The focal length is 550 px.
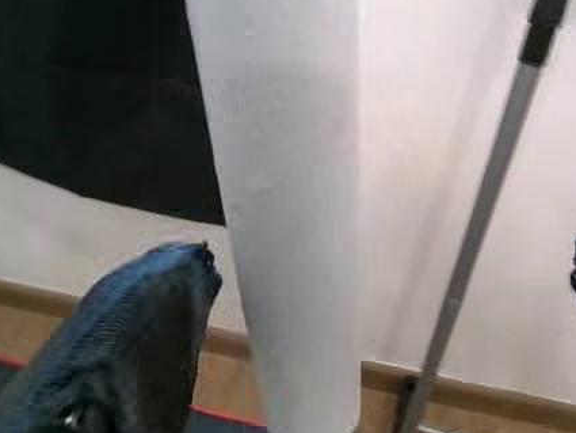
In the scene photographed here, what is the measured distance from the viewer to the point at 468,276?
0.536 metres

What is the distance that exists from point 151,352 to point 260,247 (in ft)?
0.100

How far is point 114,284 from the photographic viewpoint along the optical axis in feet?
0.271

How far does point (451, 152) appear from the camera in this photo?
600 mm

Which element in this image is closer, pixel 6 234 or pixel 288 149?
pixel 288 149

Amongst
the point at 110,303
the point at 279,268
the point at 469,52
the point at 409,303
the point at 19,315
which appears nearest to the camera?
the point at 110,303

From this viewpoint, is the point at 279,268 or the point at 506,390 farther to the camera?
the point at 506,390

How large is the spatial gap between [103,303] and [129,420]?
0.64 inches

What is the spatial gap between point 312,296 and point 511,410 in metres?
0.865

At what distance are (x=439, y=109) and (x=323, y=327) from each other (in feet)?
1.669

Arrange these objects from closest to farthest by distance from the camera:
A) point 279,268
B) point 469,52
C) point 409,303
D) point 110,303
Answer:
point 110,303 < point 279,268 < point 469,52 < point 409,303

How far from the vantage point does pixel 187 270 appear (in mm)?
89

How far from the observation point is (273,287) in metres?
0.103

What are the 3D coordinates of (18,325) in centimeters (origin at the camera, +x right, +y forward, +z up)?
(-46.9, 100.0, -19.0)

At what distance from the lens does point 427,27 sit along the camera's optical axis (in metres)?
0.528

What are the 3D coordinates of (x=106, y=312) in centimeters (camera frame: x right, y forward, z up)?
(-2.4, 7.5, -1.3)

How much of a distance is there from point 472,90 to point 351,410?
489 millimetres

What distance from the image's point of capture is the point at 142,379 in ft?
0.238

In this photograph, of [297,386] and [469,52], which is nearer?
[297,386]

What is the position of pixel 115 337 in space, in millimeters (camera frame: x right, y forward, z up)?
(-21, 70, -15)

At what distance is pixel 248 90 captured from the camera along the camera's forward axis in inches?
3.39

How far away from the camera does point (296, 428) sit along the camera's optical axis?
124mm
